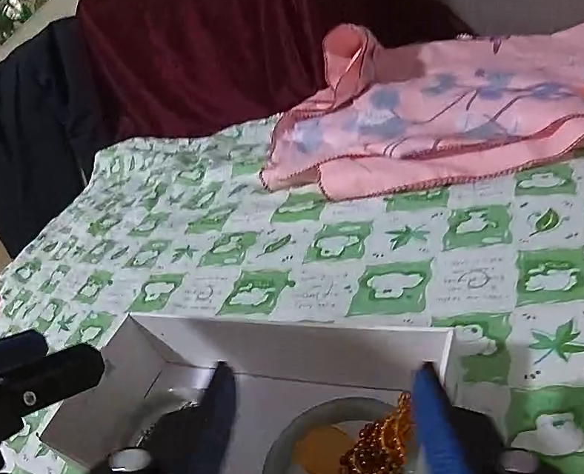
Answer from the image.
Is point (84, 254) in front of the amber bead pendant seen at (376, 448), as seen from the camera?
no
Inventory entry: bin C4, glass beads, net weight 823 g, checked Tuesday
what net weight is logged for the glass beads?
823 g
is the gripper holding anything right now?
nothing that I can see
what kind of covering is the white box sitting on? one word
fabric
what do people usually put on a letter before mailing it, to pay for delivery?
a postage stamp
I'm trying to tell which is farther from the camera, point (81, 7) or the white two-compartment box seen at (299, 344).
Point (81, 7), I'd say.
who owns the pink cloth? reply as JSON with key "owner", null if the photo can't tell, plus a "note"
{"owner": null, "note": "can't tell ownership from the photo"}
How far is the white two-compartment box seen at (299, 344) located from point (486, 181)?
I get 19.6cm.
